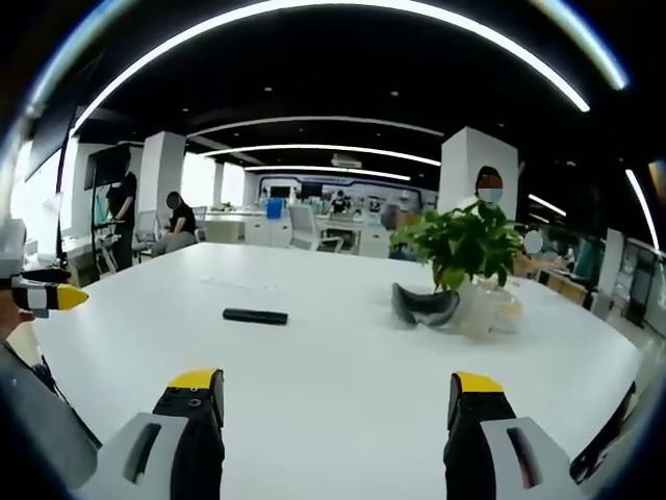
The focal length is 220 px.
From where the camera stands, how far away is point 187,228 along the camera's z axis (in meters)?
2.231

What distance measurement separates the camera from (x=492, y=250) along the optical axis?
40.4 centimetres

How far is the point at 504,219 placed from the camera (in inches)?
17.11

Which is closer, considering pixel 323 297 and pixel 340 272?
pixel 323 297

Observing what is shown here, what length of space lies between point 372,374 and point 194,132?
185.86 inches

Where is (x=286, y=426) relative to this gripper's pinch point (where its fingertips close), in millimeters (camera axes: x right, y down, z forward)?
(-70, 138, 87)

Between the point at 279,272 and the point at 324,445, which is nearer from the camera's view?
the point at 324,445

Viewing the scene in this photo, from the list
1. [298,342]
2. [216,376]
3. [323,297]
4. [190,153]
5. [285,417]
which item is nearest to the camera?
[216,376]

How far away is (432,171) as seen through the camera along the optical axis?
4.575 meters

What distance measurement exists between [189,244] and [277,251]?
1761mm

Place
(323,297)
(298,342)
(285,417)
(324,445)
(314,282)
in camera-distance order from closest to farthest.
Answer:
(324,445) < (285,417) < (298,342) < (323,297) < (314,282)

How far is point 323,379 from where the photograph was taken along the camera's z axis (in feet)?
1.012

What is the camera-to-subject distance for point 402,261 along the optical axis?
113.5 cm

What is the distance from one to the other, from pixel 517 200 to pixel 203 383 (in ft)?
11.550

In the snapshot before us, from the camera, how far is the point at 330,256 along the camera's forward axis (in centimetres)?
110.9

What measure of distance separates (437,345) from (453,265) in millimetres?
192

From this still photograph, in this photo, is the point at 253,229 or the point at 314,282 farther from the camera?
the point at 253,229

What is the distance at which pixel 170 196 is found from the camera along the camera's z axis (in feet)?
7.007

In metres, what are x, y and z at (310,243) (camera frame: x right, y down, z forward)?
(-0.243, -0.262, 2.215)

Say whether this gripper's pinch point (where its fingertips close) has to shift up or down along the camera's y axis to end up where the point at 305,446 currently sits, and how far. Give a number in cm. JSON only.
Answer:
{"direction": "down", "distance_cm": 14.8}

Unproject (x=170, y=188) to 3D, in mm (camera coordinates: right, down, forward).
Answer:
(-2920, -1441, 2896)

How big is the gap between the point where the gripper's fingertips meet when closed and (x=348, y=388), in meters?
0.206

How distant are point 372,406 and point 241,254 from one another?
93.1cm

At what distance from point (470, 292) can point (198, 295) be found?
2.300 feet

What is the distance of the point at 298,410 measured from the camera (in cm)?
24.3

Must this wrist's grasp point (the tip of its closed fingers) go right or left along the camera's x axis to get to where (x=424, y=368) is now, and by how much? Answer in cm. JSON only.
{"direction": "right", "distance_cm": 14.8}

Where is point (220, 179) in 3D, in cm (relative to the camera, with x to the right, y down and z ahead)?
(-287.5, -224.6, 465.0)
